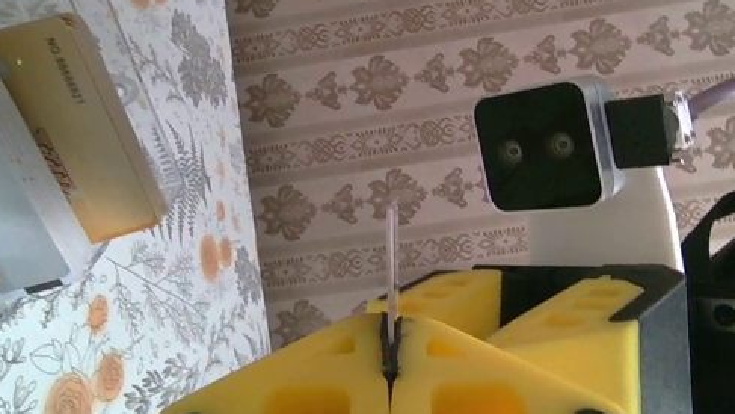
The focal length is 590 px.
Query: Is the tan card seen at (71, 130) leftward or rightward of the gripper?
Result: left
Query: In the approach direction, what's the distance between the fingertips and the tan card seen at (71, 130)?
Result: around 11.5 centimetres
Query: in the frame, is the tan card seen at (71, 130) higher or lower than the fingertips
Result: higher
